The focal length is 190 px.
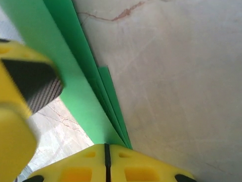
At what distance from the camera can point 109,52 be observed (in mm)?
67

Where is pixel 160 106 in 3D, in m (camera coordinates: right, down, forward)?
(0.012, 0.005, 0.062)

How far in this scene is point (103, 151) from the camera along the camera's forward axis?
3.17 inches

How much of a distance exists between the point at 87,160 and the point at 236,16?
0.208ft

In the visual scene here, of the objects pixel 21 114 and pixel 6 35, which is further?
pixel 6 35

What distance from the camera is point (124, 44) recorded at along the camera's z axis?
6.1cm

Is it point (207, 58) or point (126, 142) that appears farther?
point (126, 142)

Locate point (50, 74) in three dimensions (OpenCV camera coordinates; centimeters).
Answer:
(-2.9, -0.7, 7.7)

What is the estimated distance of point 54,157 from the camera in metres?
0.176

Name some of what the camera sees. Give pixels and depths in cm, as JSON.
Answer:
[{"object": "sheet", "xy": [49, 36], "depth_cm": 7.6}]

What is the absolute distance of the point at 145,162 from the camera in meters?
0.073

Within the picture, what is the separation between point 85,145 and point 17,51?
0.065 meters

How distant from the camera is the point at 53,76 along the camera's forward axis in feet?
0.255

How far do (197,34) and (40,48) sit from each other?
0.064 metres

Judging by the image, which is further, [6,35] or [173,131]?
[6,35]

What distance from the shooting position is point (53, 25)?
0.071m

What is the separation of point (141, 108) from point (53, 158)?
0.468 feet

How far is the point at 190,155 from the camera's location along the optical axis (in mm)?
63
